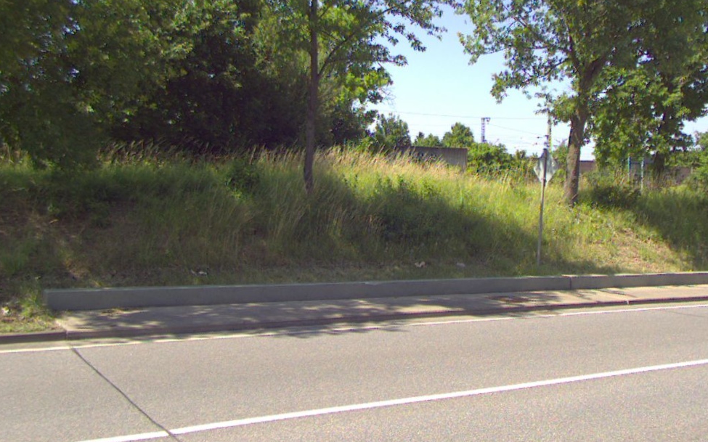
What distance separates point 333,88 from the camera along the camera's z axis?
2790 cm

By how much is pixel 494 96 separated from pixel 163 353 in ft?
62.8

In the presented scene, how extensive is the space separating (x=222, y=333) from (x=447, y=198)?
1077 centimetres

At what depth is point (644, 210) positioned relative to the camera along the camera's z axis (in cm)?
2274

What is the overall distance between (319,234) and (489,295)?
12.7 ft

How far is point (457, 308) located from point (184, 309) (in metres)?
4.55

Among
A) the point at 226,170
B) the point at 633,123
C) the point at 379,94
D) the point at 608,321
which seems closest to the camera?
the point at 608,321

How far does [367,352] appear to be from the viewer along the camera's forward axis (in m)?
8.23

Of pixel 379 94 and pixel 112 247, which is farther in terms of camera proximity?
pixel 379 94

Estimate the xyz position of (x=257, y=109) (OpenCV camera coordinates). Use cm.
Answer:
(-340, -378, 2520)

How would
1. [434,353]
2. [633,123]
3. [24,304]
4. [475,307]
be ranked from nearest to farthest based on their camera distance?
[434,353]
[24,304]
[475,307]
[633,123]

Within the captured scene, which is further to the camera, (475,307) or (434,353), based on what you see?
(475,307)

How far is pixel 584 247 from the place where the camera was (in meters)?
18.8

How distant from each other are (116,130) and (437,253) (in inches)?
566

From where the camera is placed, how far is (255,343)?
28.1ft

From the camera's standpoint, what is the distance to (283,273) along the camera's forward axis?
13.3 metres

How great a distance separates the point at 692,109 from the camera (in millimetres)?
34291

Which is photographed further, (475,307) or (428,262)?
(428,262)

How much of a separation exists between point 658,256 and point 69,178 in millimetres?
15393

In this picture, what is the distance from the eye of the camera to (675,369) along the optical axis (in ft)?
25.1

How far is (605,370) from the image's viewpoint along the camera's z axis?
7.41 metres

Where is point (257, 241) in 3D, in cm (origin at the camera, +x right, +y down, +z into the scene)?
(-191, 38, 1410)

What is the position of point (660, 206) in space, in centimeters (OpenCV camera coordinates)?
(1013, -47, 2375)
